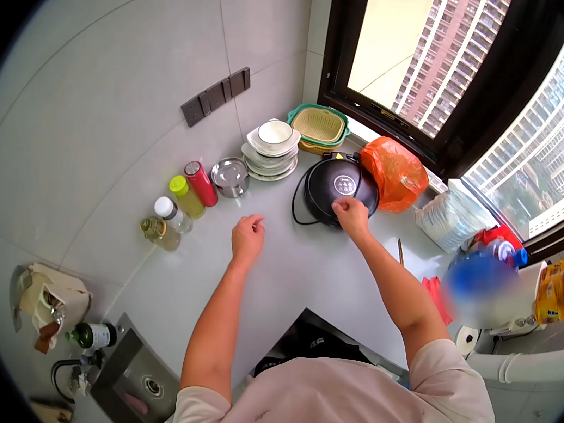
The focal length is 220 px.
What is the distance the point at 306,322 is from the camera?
133.7cm

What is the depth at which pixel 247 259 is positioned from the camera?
47.4 cm

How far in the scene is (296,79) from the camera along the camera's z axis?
0.846 m

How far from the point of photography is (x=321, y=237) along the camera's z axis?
0.754 meters

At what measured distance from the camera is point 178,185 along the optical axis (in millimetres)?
630

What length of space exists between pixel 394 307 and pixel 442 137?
72.7 centimetres

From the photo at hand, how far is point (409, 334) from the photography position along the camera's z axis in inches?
12.53

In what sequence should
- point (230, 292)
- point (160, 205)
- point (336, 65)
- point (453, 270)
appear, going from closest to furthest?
point (230, 292) → point (160, 205) → point (453, 270) → point (336, 65)

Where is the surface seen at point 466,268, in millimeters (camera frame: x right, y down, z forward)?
(730, 231, 609)

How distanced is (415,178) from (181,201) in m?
0.879

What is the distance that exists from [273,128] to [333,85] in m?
0.411

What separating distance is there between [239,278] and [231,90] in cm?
56.7

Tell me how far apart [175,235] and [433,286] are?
1.017 meters

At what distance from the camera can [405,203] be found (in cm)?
75.0

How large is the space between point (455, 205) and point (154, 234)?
1.033 m

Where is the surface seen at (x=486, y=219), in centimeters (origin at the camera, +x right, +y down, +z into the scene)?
(74.3, 2.9, 52.4)

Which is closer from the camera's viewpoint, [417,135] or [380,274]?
[380,274]

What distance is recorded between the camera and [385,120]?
0.826 metres

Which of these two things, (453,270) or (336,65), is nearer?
(453,270)

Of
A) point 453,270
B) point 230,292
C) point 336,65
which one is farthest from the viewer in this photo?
point 336,65

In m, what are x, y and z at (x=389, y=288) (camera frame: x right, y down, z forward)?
(0.230, 0.169, 0.407)

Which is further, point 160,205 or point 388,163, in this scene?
point 388,163

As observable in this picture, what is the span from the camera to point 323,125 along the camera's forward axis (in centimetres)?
94.2
